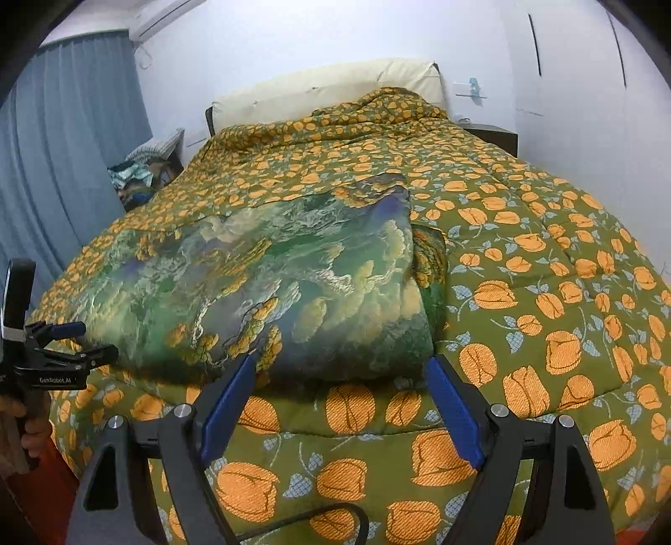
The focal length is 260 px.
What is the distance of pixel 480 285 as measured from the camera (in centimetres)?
26.4

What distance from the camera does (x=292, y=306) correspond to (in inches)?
7.98

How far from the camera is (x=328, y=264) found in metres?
0.220

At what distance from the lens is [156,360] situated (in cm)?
22.3

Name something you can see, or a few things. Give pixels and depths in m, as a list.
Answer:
- cream headboard [327, 88]: 1.343 m
- dark nightstand [495, 136]: 1.260 m

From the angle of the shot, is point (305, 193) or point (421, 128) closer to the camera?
point (305, 193)

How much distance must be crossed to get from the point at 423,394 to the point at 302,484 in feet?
0.382

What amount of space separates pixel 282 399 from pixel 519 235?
0.386m

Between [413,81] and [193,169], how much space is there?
1.610m

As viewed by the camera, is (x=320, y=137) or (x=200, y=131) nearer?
(x=320, y=137)

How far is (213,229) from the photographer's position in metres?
0.333

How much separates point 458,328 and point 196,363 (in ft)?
0.833

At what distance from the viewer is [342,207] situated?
288 mm

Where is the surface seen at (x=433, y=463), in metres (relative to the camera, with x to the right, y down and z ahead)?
(0.065, 0.121, 0.141)

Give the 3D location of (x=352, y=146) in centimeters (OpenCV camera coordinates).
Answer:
(5.1, -57.3, 92.4)

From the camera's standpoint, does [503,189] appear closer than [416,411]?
No

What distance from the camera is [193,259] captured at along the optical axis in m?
0.289

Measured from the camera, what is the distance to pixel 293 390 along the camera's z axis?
20.9 cm
